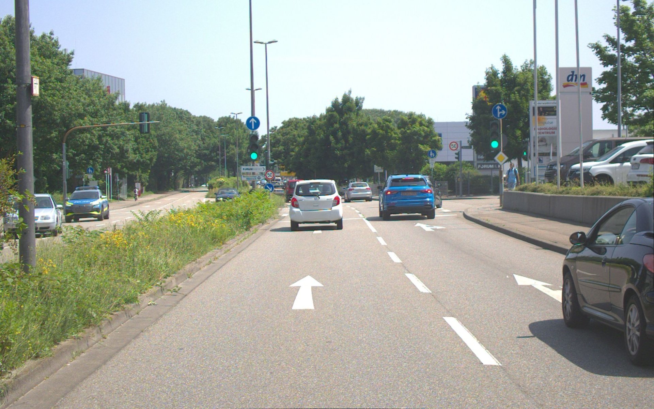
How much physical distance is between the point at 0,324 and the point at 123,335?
3.45m

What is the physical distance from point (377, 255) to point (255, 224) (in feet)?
33.3

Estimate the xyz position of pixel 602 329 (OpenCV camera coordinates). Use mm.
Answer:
(2678, 1229, 11243)

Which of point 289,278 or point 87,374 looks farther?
point 289,278

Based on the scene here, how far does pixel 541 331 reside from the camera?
38.9 feet

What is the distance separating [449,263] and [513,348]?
35.3 feet

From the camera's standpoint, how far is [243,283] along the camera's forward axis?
17290 mm

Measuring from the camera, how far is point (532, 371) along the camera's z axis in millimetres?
9433

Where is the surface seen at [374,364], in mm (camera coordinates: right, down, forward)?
(414, 1356, 9737)

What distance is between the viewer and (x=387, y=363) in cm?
980

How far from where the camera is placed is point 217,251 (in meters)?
22.6

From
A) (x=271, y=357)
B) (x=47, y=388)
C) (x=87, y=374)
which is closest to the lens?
(x=47, y=388)

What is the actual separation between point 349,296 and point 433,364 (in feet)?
19.0

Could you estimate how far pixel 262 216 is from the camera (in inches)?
1324

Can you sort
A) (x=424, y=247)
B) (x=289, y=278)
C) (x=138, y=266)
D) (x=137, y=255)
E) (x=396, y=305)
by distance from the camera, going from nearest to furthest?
(x=396, y=305) → (x=138, y=266) → (x=137, y=255) → (x=289, y=278) → (x=424, y=247)

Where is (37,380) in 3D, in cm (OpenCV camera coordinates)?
(-209, 130, 850)

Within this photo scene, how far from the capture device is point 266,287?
54.9 feet

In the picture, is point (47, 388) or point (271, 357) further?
point (271, 357)

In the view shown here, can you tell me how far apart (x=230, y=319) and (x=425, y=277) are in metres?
6.02

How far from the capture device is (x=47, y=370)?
8724 millimetres

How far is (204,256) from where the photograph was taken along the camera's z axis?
68.3ft

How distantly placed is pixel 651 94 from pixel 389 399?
44618mm

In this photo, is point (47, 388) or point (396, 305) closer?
point (47, 388)
